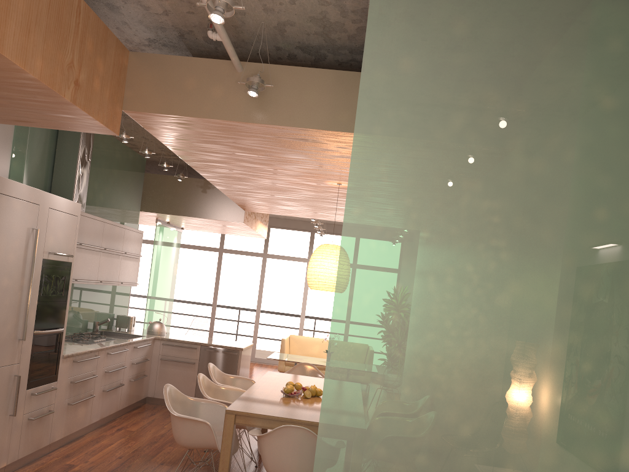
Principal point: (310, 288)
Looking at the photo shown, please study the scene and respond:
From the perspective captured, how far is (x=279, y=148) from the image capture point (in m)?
4.13

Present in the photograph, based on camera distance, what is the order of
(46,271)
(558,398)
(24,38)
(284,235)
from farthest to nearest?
(284,235) > (46,271) > (24,38) > (558,398)

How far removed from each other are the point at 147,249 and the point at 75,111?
379 inches

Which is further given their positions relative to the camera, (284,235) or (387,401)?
(284,235)

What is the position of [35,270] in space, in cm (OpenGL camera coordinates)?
(-220, 14, -435)

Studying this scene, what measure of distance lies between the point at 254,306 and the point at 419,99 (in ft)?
33.1

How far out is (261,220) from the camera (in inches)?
366

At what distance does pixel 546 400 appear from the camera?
7.84 feet

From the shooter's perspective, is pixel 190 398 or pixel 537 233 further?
pixel 190 398

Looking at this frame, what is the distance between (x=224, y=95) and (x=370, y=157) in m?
1.56

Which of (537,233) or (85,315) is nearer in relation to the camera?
(537,233)

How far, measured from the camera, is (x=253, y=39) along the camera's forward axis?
3.70 meters

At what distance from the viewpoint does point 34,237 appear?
4.28 metres

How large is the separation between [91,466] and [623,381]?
4.19 meters

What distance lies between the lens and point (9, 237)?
397cm

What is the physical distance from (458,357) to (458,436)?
0.35 metres

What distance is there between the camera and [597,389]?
7.79ft

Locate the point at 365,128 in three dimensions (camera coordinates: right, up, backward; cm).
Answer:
(25, 73, -247)

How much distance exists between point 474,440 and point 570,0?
2001 millimetres

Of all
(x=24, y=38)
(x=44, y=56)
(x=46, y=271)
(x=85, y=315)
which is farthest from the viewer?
(x=85, y=315)

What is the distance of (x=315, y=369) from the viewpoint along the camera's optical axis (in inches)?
263

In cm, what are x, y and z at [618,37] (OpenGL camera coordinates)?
(136, 111, -239)

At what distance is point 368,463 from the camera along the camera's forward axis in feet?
8.01
